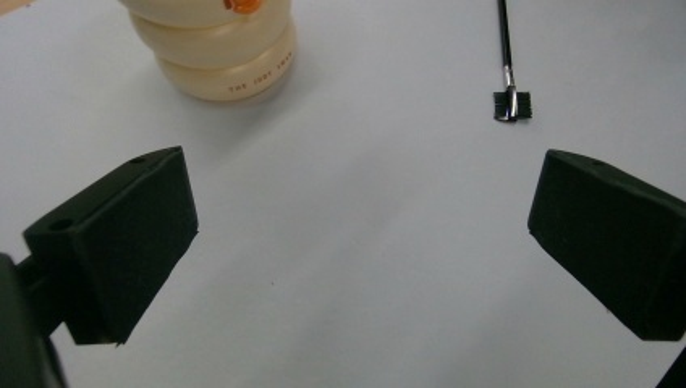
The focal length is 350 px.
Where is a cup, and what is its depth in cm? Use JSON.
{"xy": [217, 50], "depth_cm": 21.0}
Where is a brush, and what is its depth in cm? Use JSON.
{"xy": [508, 73], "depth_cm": 27.0}
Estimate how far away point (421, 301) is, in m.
0.203
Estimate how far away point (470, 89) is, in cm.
26.6
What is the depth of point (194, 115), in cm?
25.4
